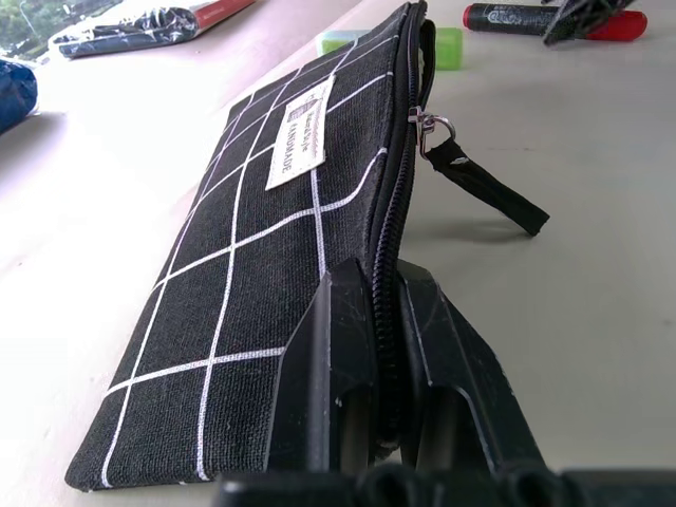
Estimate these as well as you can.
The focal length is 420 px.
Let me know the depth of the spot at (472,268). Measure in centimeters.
14.8
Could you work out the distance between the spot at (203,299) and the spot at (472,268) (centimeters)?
9.3
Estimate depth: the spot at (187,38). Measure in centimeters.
44.6
